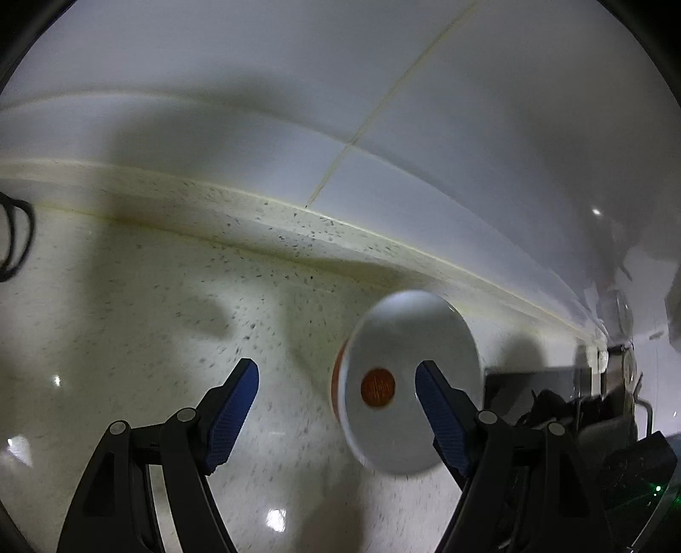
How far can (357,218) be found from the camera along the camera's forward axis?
128 millimetres

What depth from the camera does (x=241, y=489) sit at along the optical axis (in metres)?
0.099

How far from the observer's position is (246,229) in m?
0.121

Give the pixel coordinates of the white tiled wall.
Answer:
[297,106]

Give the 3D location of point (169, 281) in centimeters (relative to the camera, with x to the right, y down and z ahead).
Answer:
(-8.6, -0.4, 11.4)

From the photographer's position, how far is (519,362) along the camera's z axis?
227mm

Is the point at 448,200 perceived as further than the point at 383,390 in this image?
No

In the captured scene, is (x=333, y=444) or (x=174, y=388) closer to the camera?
(x=174, y=388)

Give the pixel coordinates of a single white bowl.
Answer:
[410,378]

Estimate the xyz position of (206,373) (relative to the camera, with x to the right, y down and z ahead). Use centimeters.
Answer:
(-6.3, 4.1, 11.1)

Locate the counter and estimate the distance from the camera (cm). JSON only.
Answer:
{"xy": [127, 319], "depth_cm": 9.9}

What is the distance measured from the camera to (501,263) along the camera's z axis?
160 mm

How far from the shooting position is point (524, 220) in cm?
11.8

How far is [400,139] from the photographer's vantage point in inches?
3.40

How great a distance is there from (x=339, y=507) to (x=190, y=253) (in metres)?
0.169

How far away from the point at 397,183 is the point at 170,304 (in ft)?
0.404

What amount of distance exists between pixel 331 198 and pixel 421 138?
0.163 ft

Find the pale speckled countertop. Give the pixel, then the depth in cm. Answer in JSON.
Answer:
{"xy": [149, 297], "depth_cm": 10.7}

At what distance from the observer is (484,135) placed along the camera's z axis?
7.7 centimetres

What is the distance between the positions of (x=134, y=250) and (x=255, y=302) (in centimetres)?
7.5

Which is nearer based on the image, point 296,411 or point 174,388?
point 174,388
